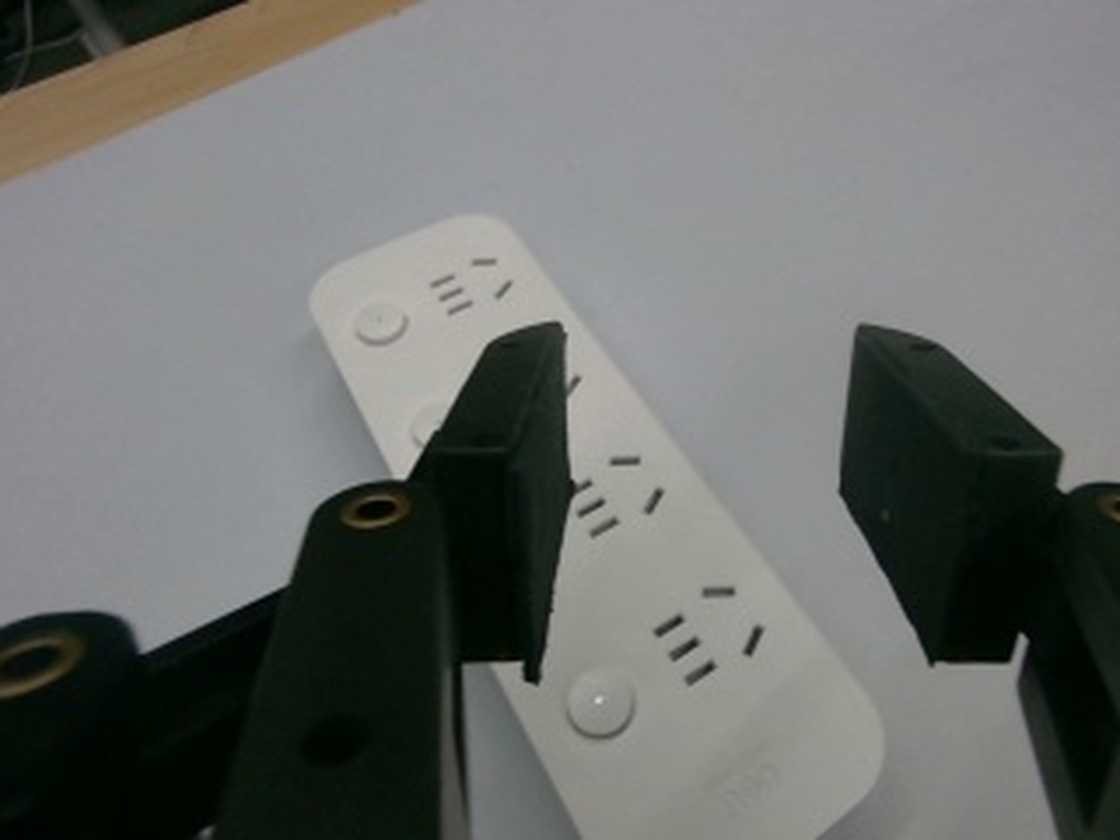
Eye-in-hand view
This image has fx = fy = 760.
the round button at pixel (600,694) measured width = 0.014 m
distance camera to the round button at pixel (600,694) = 0.165 m
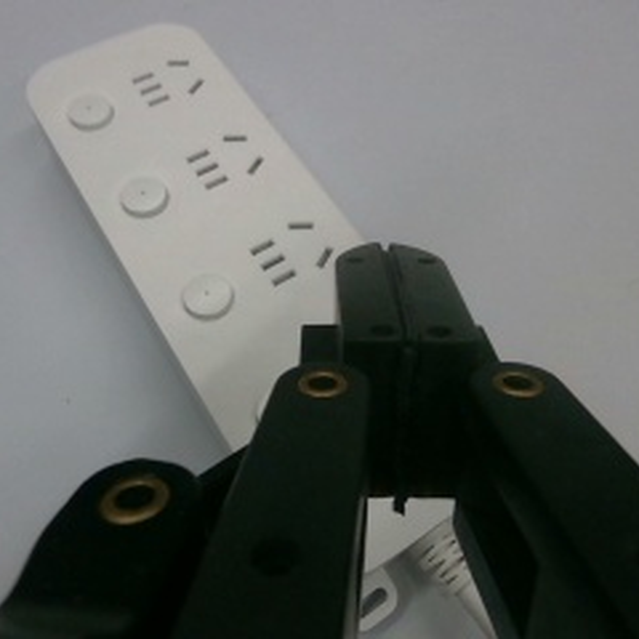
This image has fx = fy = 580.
distance camera to the round button at pixel (209,294) = 0.170 m
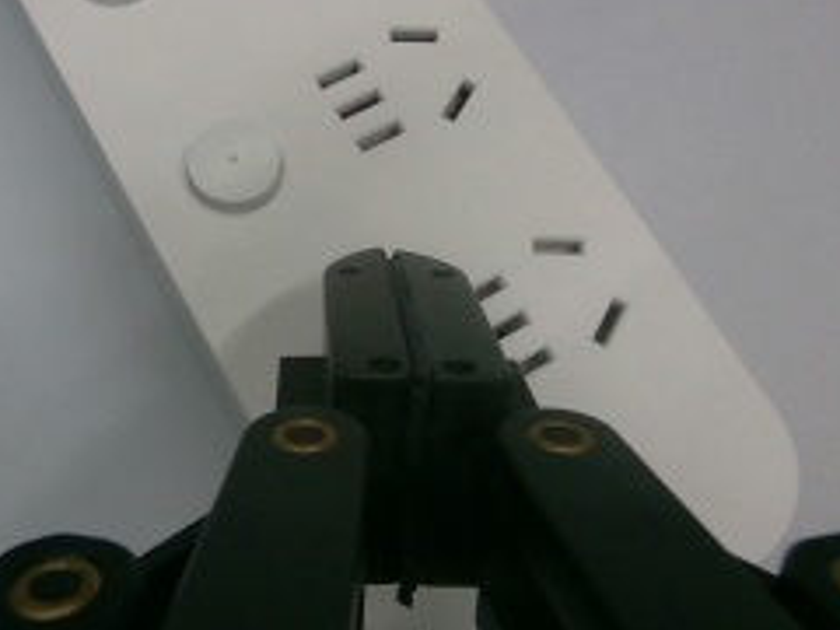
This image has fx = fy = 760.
distance camera to the round button at pixel (236,162) = 0.116 m
